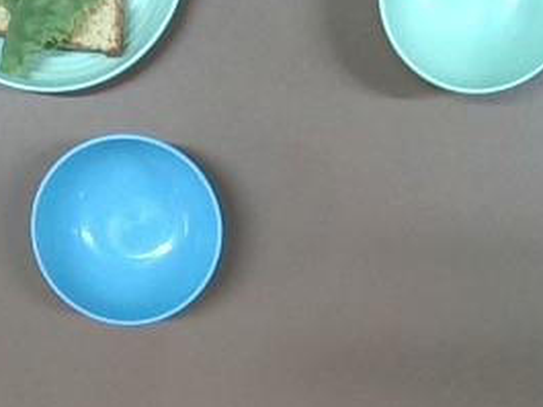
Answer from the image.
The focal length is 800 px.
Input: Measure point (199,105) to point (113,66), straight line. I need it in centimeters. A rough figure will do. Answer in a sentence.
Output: The 3D distance between point (199,105) and point (113,66) comes to 7 cm.
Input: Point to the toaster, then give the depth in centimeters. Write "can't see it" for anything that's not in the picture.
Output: can't see it
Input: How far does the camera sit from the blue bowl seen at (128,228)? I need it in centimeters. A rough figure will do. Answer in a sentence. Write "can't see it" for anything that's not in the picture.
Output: The blue bowl seen at (128,228) is at a depth of 59 cm.
